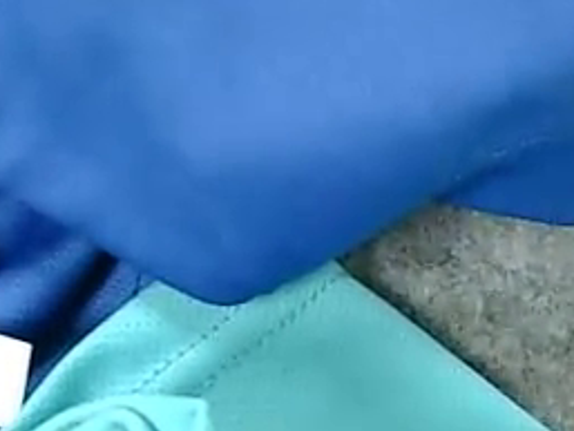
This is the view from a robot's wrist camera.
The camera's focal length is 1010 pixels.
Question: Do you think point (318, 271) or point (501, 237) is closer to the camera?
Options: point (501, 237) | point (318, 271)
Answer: point (318, 271)

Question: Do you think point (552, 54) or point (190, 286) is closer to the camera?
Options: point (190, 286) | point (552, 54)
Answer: point (552, 54)

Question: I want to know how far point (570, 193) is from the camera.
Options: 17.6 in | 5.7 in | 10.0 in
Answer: 5.7 in

